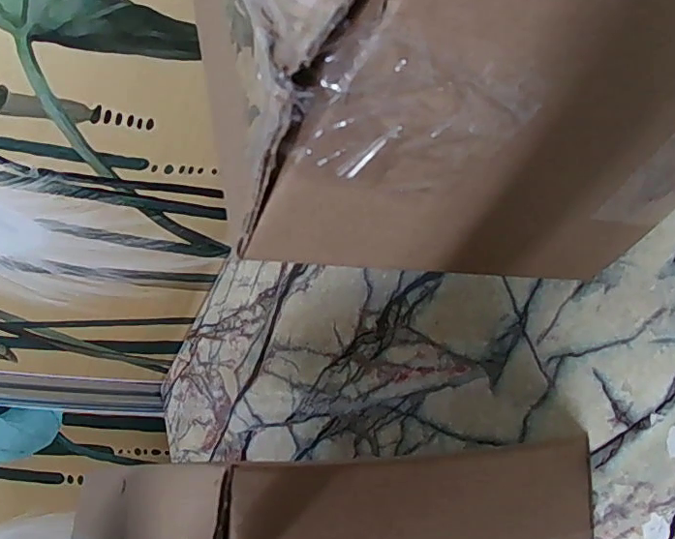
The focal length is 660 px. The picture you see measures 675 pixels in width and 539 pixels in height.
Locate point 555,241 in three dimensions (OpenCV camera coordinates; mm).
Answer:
(79, -9, 223)

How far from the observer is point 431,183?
17.4cm

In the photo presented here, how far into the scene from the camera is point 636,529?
22.7cm

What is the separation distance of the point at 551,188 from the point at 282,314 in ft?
1.168

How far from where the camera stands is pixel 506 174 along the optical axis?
0.585ft

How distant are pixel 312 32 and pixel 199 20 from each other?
113 mm

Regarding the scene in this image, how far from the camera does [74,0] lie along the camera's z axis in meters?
0.417

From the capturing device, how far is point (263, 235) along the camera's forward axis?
178 mm

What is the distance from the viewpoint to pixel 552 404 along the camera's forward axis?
0.279 m

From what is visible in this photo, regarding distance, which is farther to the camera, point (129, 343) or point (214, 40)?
point (129, 343)

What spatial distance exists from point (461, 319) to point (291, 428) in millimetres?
205

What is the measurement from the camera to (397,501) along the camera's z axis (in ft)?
0.665

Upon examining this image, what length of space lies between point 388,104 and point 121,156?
1.481 feet

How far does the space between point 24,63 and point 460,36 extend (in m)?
0.424

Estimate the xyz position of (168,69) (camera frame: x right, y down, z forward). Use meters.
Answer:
(-0.132, -0.159, 0.489)

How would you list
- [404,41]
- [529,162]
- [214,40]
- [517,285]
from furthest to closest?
[517,285] > [214,40] > [529,162] > [404,41]

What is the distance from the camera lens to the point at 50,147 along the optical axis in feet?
1.678

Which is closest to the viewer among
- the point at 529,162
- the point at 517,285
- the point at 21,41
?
the point at 529,162

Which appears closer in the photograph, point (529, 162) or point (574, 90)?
point (574, 90)

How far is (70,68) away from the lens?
0.459 meters

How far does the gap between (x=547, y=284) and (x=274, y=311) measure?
29.0 cm

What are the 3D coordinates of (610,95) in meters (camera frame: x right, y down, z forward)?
(0.075, -0.044, 0.158)

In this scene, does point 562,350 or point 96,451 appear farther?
point 96,451
